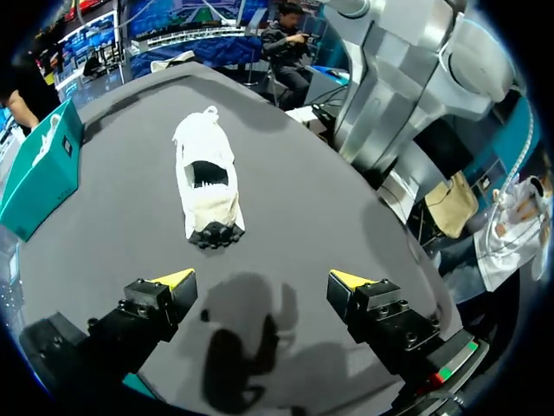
- What distance is the spot at <179, 210> from the camera at?
- It's about 28.5 cm away.
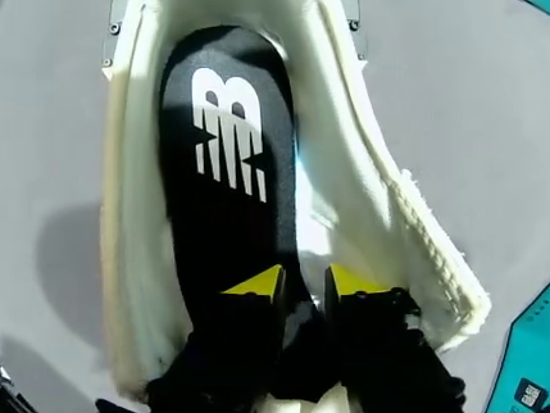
- What distance is the white logo seen at <225, 167> from the camera at?
- It's about 11.3 cm away.
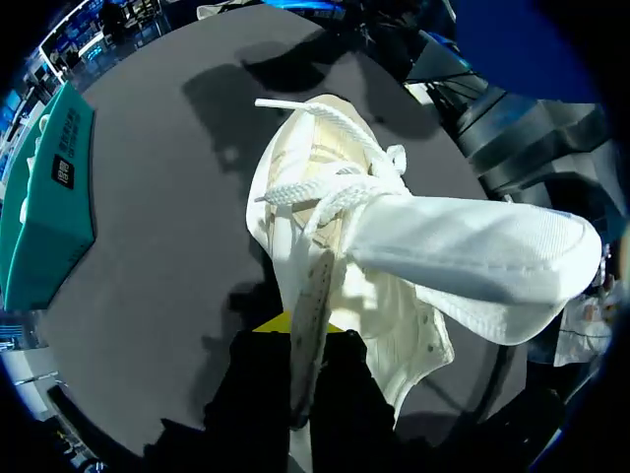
- What distance is the spot at <145, 243> from the camera at?
- It's about 19.7 cm away.
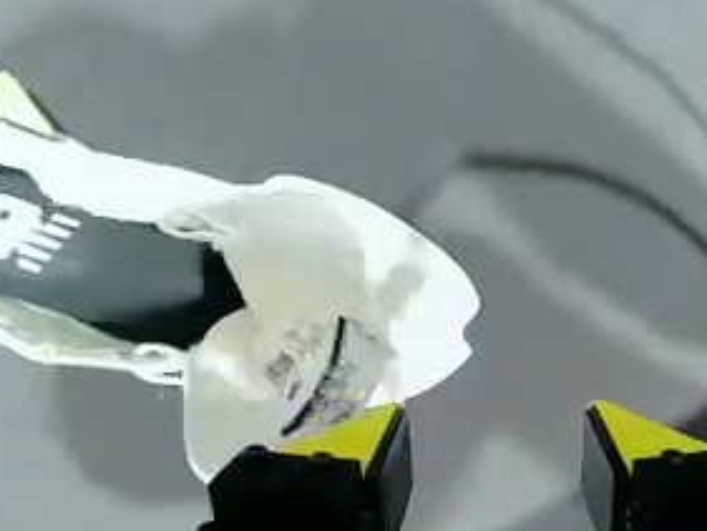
- What distance is the dark insole seen at <61, 237> from the camera at?
- It's about 22.7 cm away.
